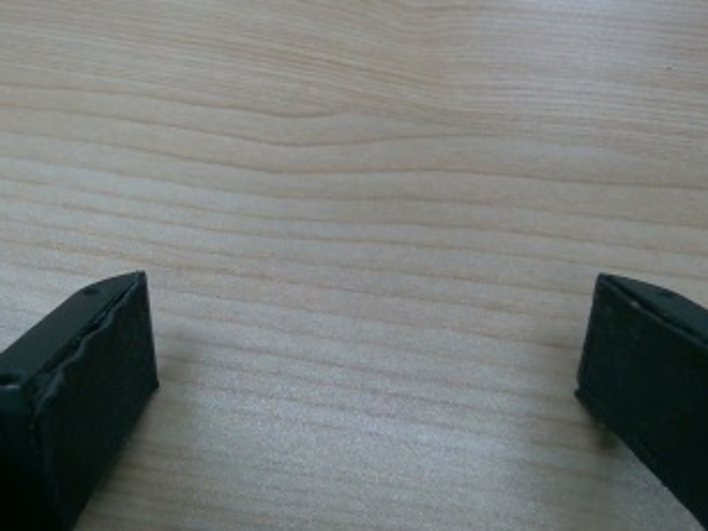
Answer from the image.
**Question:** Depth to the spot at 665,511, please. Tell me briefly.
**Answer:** From the viewpoint of this photo, the spot at 665,511 is 91 mm away.

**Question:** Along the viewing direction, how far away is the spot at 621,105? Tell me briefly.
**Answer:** From where the picture was taken, the spot at 621,105 is about 137 mm away.

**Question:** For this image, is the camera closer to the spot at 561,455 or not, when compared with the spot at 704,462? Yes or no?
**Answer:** no

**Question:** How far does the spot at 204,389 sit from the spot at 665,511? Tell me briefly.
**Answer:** The Euclidean distance from the spot at 665,511 to the spot at 204,389 measures 86 mm.

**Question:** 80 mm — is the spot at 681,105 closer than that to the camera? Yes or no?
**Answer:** no

